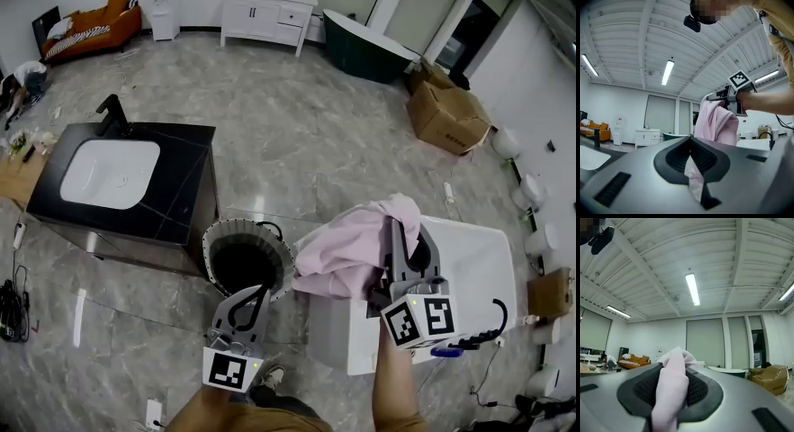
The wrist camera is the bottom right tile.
depth reading for the spot at (687,288) ... 7.2 feet
range the spot at (737,319) to the spot at (687,288) ... 8.3 feet
the spot at (703,351) camera range ... 10.4 feet
the spot at (725,315) z-depth ... 11.0 feet
distance the spot at (703,351) to the spot at (727,311) ... 6.1 feet
